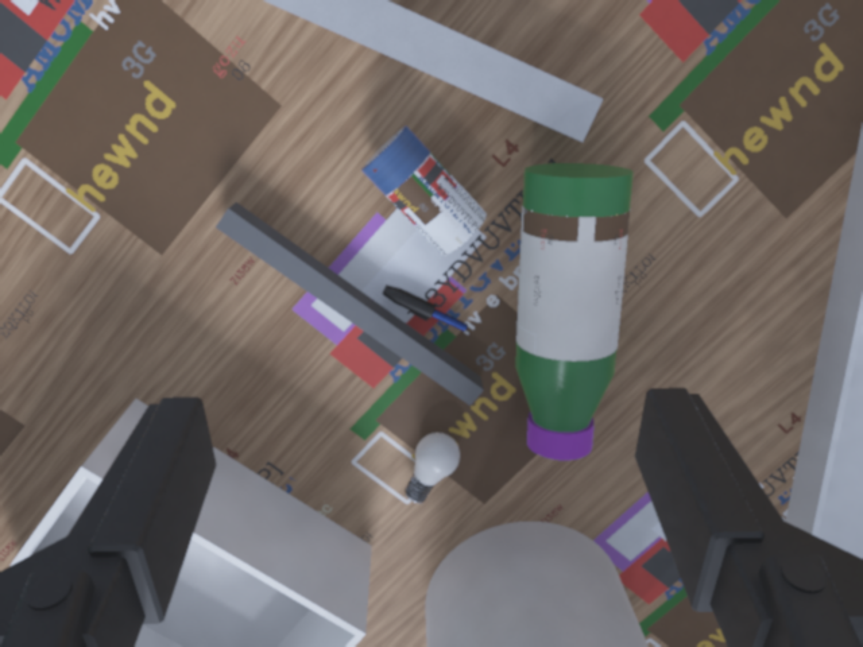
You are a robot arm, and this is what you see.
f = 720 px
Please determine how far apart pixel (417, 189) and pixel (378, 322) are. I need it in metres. 0.06
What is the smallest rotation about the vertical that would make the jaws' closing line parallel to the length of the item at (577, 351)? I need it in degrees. 89
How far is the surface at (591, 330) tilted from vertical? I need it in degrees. 76
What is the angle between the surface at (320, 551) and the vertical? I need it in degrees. 0
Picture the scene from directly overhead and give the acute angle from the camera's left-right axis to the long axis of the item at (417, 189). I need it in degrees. 47
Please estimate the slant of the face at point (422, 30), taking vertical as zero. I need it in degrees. 90
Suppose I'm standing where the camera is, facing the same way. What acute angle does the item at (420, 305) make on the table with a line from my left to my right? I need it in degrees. 27
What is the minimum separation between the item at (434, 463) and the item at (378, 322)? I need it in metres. 0.02
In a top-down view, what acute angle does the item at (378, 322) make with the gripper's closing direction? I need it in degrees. 39
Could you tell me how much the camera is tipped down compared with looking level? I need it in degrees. 70
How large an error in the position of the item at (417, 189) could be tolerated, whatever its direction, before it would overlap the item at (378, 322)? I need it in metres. 0.04
